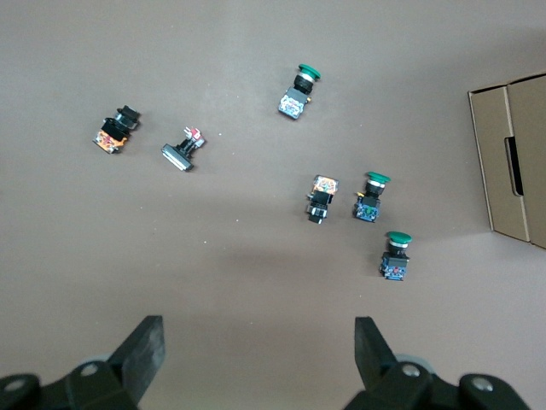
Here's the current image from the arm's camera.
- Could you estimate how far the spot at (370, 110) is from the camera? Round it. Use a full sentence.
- The estimated depth of the spot at (370, 110) from the camera is 54 cm.
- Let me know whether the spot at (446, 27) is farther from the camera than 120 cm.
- no
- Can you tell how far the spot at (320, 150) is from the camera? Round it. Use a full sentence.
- By my estimate, the spot at (320, 150) is 54 cm from the camera.
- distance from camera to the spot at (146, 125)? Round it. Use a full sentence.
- Looking through the camera, the spot at (146, 125) is about 53 cm away.
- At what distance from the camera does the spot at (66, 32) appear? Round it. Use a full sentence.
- In this image, the depth of the spot at (66, 32) is roughly 51 cm.
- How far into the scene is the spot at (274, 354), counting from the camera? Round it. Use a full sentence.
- In this image, the depth of the spot at (274, 354) is roughly 60 cm.
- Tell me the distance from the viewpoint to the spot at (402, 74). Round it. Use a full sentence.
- By my estimate, the spot at (402, 74) is 53 cm from the camera.
